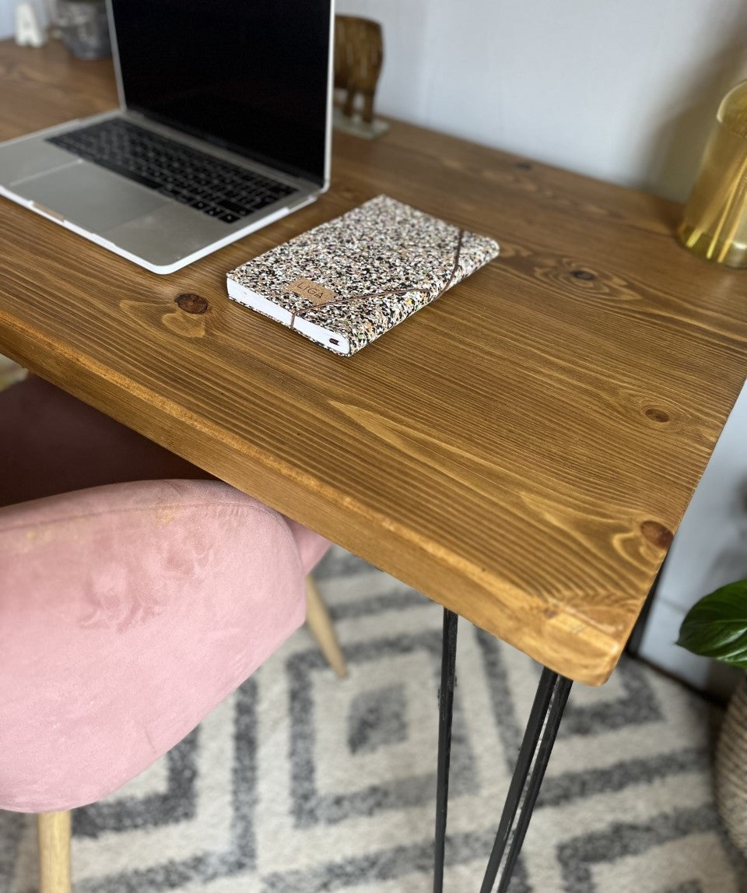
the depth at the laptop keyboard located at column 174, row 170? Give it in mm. 1197
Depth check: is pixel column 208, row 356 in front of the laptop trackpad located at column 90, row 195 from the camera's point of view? yes
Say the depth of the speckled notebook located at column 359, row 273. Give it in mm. 1049
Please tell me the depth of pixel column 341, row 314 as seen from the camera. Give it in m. 1.003
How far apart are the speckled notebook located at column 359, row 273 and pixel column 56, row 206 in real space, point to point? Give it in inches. 12.1
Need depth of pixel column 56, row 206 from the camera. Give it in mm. 1133
